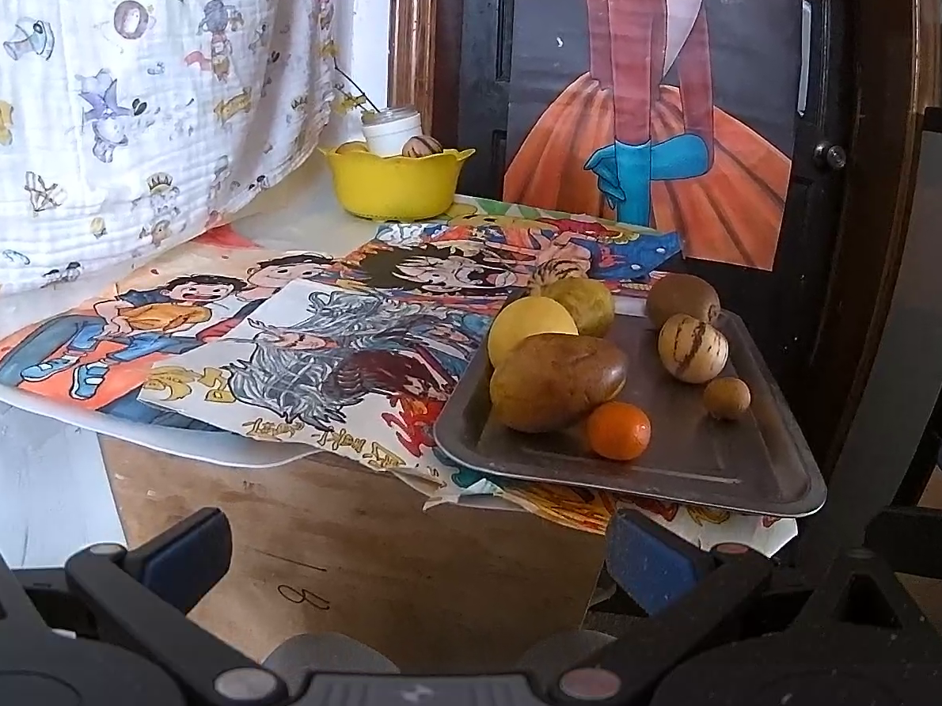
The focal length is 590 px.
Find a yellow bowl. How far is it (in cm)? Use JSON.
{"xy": [375, 187], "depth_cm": 75.1}
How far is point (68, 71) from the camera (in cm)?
33.0
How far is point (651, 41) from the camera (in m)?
0.935
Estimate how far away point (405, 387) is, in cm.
32.8
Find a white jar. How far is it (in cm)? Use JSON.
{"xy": [393, 127], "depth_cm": 73.4}
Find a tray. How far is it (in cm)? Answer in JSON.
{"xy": [753, 466], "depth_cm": 28.0}
